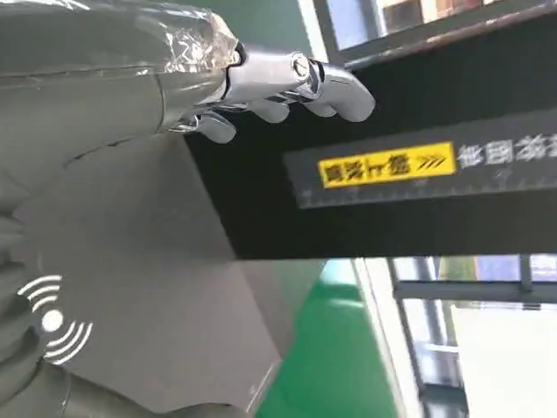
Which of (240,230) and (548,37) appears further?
(240,230)

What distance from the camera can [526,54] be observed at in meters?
0.209

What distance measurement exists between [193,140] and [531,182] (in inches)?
10.65

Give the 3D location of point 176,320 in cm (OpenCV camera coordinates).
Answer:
(-9.0, 9.7, 32.5)

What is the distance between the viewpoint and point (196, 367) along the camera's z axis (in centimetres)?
34.0

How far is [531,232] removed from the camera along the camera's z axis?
254mm

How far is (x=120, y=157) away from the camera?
0.293 m

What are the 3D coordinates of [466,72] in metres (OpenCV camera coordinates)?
(0.115, -0.083, 0.226)

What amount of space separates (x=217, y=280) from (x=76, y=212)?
0.157 meters

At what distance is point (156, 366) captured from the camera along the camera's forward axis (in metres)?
0.303

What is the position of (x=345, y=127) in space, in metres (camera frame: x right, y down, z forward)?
(0.050, -0.060, 0.276)

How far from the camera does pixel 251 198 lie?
349mm

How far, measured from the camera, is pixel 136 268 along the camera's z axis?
297 millimetres

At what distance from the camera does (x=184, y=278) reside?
1.113 ft

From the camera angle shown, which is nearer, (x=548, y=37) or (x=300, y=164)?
(x=548, y=37)

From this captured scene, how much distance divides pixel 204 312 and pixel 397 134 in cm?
23.6

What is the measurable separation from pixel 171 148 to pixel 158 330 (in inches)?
6.26

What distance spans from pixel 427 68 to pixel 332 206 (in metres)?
0.128

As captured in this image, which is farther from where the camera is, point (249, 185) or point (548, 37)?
point (249, 185)

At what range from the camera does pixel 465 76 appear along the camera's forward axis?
0.227m

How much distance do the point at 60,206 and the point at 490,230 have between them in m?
0.300
